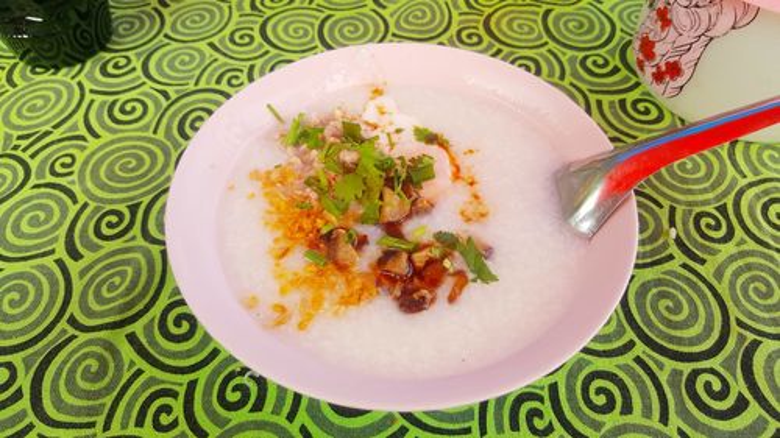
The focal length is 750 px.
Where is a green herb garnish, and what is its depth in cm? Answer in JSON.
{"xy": [467, 254], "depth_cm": 29.4}
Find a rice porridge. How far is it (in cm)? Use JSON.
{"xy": [504, 228], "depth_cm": 31.2}
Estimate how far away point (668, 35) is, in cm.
35.3
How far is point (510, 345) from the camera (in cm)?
27.4
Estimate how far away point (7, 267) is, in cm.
32.2
